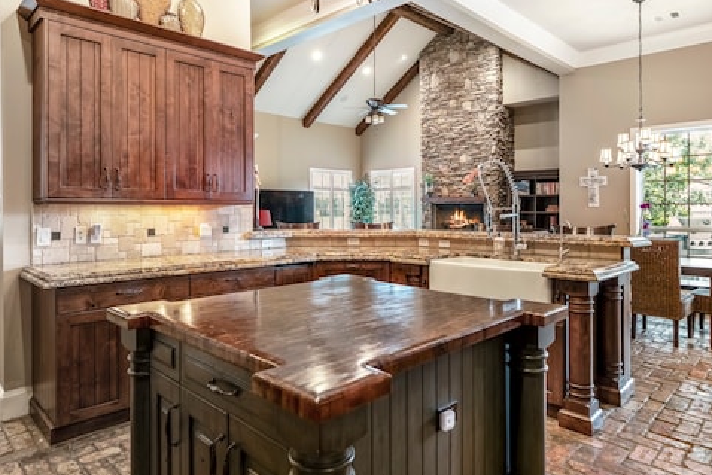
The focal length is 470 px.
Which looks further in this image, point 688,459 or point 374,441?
point 688,459

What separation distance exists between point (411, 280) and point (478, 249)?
0.60m

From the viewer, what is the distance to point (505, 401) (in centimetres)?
179

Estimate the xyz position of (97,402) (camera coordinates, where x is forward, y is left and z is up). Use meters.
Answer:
(2.73, 1.50, -0.96)

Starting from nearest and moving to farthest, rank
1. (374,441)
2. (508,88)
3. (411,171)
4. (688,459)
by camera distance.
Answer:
(374,441) → (688,459) → (508,88) → (411,171)

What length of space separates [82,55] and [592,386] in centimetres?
371

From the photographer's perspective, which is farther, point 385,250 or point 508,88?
point 508,88

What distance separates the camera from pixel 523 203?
29.2 ft

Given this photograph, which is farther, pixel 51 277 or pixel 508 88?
pixel 508 88

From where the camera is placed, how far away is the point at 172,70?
3.34 m

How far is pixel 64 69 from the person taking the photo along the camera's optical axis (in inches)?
113

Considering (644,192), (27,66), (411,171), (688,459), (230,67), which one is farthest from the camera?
(411,171)

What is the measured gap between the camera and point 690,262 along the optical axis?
4667 mm

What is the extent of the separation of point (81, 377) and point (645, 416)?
11.1 feet

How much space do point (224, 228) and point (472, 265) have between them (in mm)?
2113

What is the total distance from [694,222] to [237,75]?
6.60m

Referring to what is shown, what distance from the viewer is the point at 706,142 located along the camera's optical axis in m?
6.42

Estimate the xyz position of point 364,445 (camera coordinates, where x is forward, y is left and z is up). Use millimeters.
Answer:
(1262, -22, -556)

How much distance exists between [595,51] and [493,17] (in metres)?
2.53

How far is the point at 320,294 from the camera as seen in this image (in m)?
2.08

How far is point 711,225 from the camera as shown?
639 centimetres

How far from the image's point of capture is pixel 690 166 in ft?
21.8

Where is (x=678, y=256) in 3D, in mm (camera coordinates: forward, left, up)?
(3955, -2704, -161)
